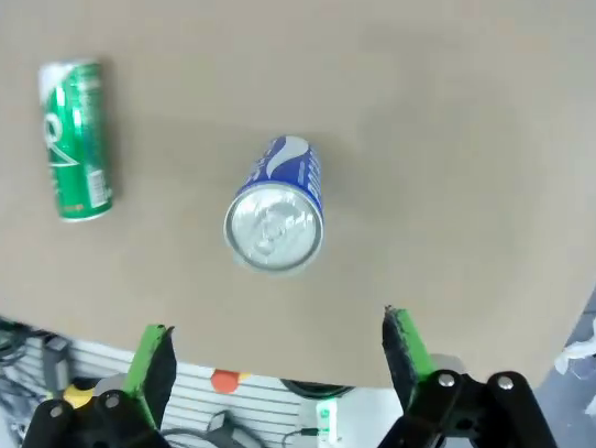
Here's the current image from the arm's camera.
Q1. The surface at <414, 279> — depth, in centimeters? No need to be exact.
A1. 36 centimeters

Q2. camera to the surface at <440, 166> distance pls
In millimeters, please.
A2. 322 millimeters

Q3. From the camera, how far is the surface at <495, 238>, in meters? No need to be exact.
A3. 0.35 meters

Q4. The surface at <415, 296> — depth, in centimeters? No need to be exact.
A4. 37 centimeters

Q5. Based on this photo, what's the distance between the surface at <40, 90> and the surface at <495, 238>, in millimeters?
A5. 455 millimeters

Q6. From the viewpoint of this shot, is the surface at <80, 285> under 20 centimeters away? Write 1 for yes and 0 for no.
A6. 0

